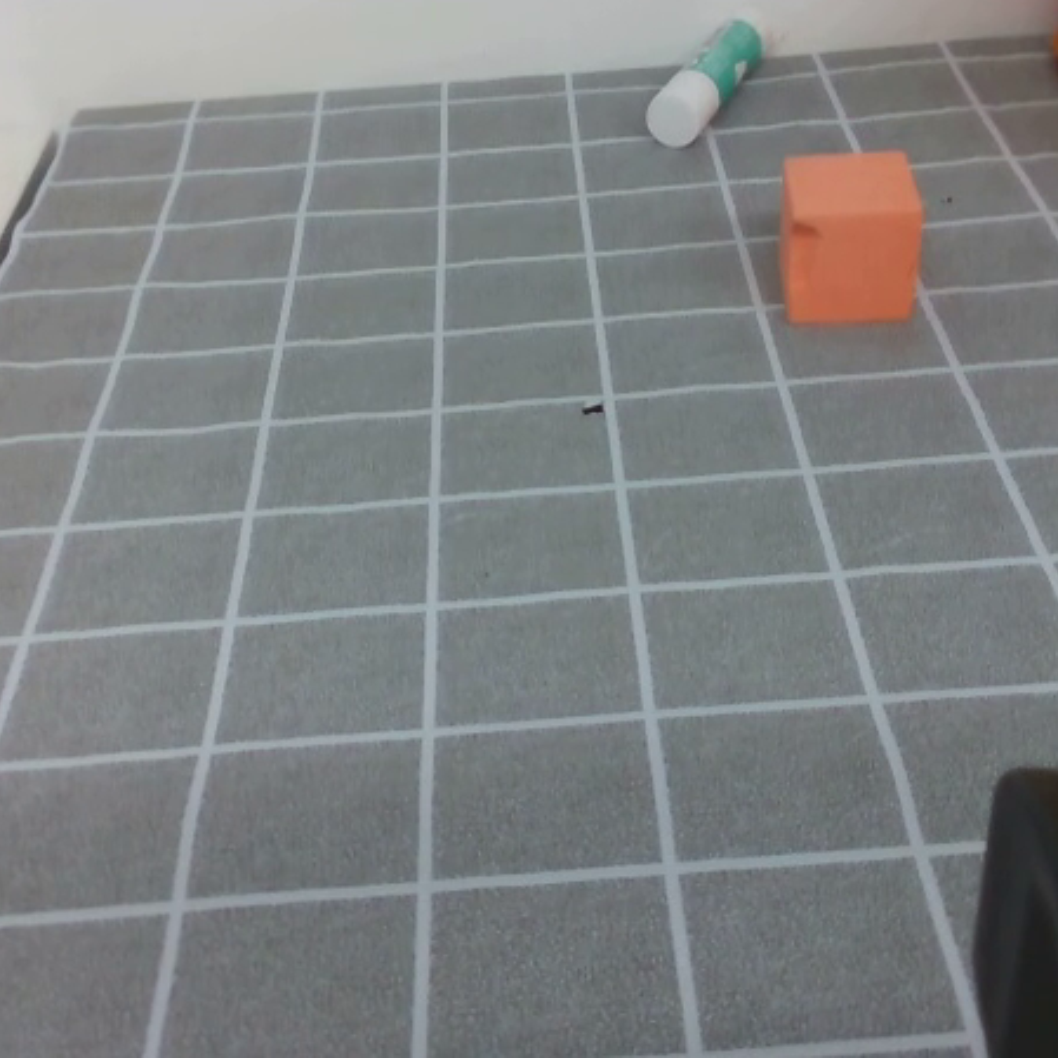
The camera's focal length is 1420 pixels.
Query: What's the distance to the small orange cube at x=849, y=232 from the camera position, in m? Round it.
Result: 0.41 metres
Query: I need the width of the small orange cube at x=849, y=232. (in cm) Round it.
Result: 4 centimetres
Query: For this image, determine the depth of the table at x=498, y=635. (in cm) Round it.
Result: 34 centimetres
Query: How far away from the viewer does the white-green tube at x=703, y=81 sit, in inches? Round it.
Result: 21 inches
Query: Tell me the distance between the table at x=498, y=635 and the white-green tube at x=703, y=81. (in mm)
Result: 281 millimetres
